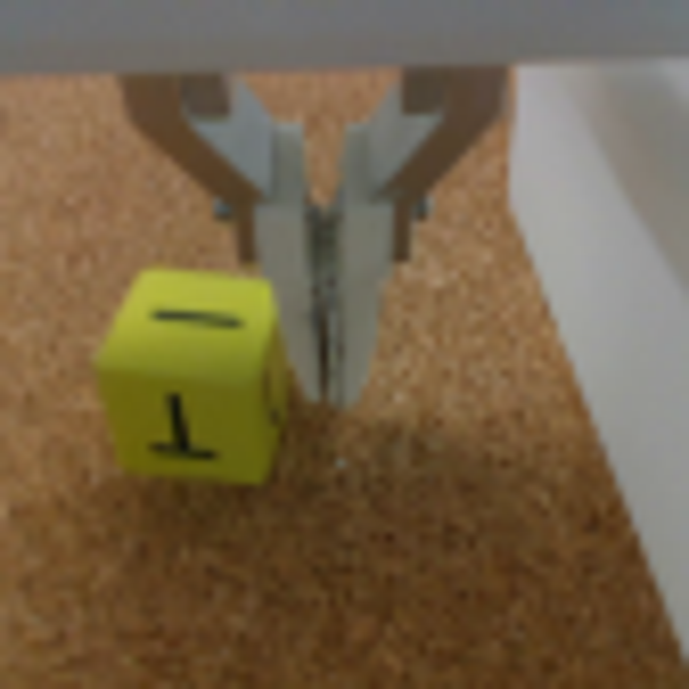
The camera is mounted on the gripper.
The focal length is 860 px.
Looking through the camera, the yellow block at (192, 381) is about 6.8 inches away.
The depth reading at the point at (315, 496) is 7.7 inches.
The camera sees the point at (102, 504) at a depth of 7.6 inches.
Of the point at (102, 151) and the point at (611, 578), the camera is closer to the point at (611, 578).
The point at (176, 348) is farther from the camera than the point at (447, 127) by 2.0 inches.
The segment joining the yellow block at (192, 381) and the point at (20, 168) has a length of 6.4 inches.
